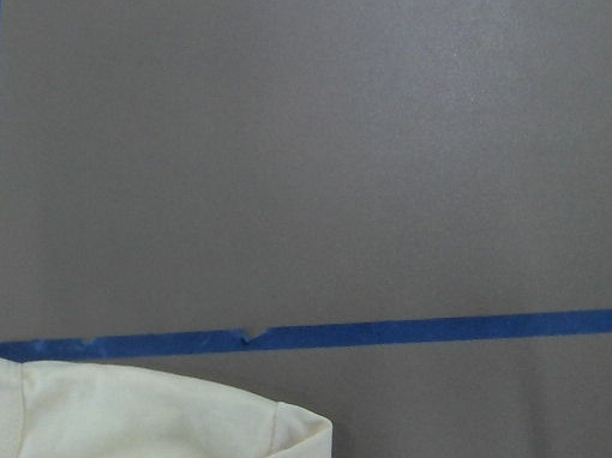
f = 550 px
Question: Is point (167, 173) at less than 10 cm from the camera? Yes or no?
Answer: No

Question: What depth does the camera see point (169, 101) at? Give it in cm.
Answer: 27.0 cm

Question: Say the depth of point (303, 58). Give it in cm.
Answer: 26.9 cm

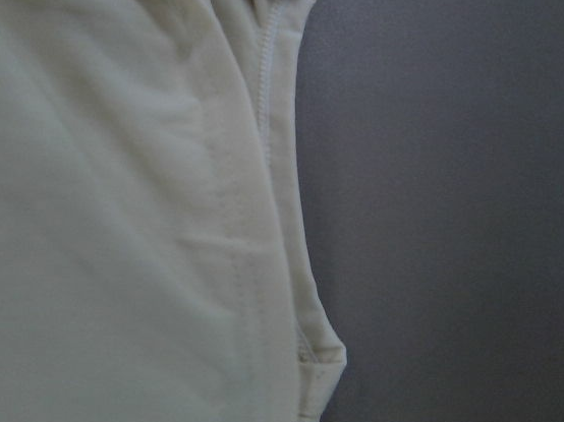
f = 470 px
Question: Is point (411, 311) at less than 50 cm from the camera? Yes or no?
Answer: Yes

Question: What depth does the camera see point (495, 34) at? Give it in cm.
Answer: 23.1 cm

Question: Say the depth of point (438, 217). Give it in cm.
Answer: 20.9 cm

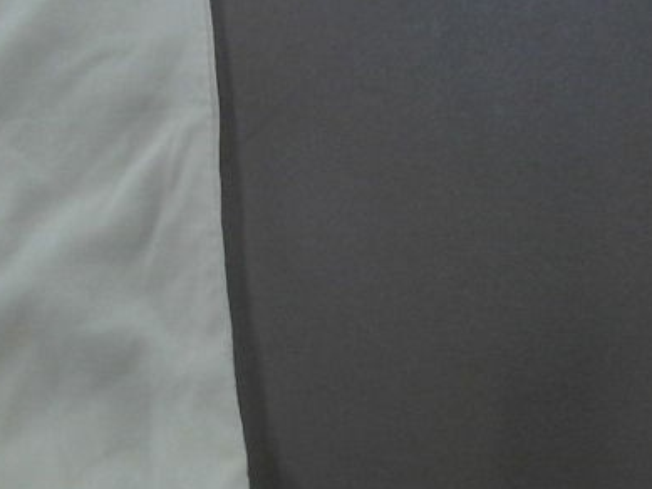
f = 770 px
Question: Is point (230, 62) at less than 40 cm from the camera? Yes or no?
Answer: Yes

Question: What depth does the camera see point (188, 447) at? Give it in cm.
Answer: 20.5 cm

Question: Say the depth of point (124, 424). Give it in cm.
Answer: 20.7 cm

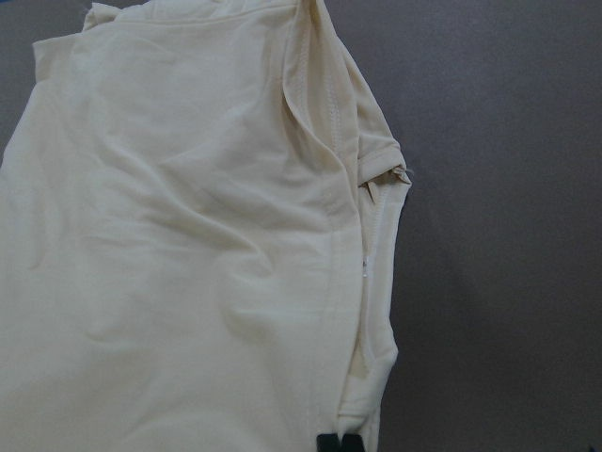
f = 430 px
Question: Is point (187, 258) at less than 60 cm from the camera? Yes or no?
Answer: Yes

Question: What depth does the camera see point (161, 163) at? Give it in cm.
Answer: 32.6 cm

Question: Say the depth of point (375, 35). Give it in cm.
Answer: 33.0 cm

